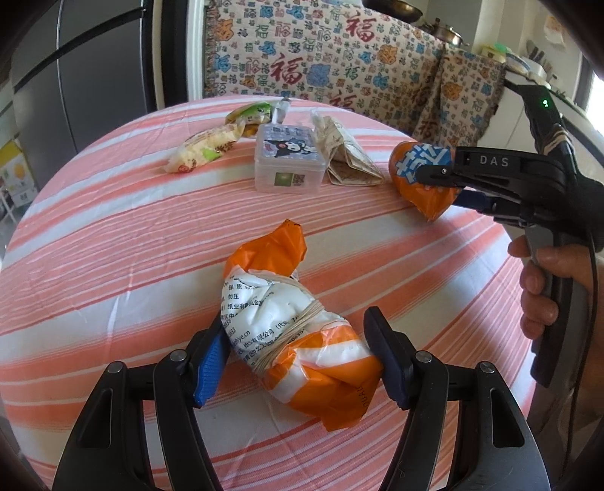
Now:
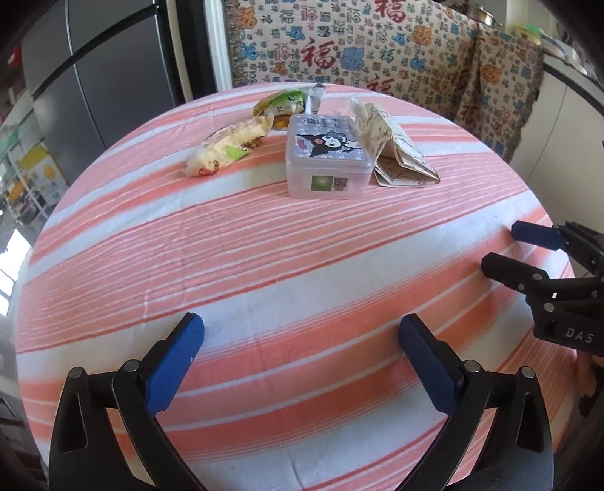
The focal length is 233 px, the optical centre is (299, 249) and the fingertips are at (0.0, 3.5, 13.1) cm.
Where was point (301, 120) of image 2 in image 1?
[268, 128]
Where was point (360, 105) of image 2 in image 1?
[319, 117]
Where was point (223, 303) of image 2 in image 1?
[201, 271]
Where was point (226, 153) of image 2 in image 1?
[202, 153]
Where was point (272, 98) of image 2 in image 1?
[244, 109]
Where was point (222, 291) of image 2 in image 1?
[200, 262]
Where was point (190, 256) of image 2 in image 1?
[172, 235]
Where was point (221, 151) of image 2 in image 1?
[198, 151]
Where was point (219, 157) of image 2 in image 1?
[197, 157]
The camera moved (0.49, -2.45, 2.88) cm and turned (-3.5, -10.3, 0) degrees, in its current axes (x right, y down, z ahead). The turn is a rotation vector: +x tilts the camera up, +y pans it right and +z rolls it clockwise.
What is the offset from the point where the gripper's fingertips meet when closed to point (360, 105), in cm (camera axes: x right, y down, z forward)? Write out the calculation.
In image 1: (319, 117)
Lens distortion: too large to triangulate
Depth by eye ≈ 15.4 cm
Right of the camera ≈ 4.8 cm
Down from the camera ≈ -11.3 cm
Offset = (right, down, depth) - fingertips = (4.8, -11.3, 15.4) - (0.0, 3.5, 13.1) = (4.8, -14.8, 2.3) cm
Between the fingers? no
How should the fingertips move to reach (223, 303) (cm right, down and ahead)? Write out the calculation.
In image 1: (201, 271)
Lens distortion: small
Without the rotation = (201, 271) rotated by (3.5, 10.3, 0) degrees = (248, 256)
Shift in y = 256 - 303 = -47 px
Pixels from centre = 256 - 249 = 7 px
Depth = (focal length * move down - pixels from centre * move ahead) / shift = (233 * (-2.45) - 7 * 2.88) / (-47) = (-570.85 - 20.16) / (-47) = -591.01 / (-47) = 12.6 cm
Right of the camera ≈ -4.4 cm
Down from the camera ≈ 3.1 cm
Offset = (right, down, depth) - fingertips = (-4.4, 3.1, 12.6) - (0.0, 3.5, 13.1) = (-4.4, -0.4, -0.5) cm
Between the fingers? maybe
